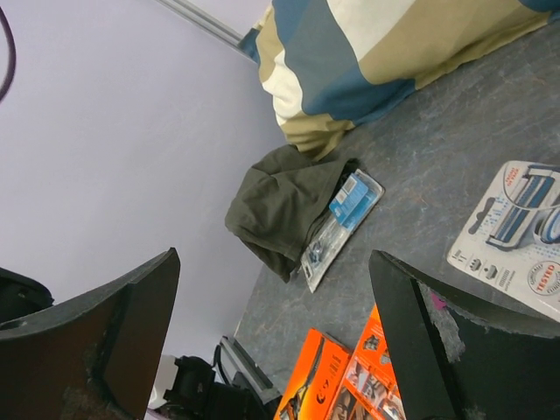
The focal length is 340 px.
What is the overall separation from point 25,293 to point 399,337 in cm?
47.1

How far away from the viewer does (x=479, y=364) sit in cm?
7.0

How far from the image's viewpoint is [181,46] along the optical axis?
883 millimetres

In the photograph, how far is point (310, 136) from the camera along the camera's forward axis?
733mm

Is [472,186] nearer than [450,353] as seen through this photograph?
No

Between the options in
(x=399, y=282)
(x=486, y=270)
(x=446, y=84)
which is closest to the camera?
(x=399, y=282)

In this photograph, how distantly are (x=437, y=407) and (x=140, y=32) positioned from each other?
3.247 ft

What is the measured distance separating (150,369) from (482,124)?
15.63 inches

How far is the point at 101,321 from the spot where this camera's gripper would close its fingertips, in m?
0.078

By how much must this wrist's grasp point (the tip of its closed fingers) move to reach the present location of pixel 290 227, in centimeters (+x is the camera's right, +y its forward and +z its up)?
(2.4, 47.4, -0.9)

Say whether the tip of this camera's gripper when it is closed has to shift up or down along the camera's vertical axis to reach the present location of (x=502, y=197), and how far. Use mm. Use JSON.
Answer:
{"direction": "up", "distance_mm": 32}

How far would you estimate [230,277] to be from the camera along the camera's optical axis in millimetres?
880

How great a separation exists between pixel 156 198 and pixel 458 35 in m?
0.696

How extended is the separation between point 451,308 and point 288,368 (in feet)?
1.567

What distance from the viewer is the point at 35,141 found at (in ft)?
2.479

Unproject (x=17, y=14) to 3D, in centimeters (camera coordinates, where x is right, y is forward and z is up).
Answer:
(-58.5, 76.2, 44.1)

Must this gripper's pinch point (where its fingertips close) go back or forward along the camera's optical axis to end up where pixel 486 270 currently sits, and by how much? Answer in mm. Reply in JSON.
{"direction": "forward", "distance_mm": 115}

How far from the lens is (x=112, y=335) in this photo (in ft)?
0.292

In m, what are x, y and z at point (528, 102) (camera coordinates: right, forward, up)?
(0.241, 0.326, 0.104)

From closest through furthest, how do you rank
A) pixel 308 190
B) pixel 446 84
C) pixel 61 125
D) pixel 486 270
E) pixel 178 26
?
pixel 486 270 < pixel 446 84 < pixel 308 190 < pixel 61 125 < pixel 178 26

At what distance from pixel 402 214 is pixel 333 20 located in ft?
1.025

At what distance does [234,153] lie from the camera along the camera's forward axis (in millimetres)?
911

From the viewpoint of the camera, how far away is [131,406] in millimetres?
101

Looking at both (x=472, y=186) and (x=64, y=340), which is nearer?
(x=64, y=340)

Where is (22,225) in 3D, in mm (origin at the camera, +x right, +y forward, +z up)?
(-557, 735, -31)

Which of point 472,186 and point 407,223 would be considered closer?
point 472,186

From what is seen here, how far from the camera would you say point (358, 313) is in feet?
1.375
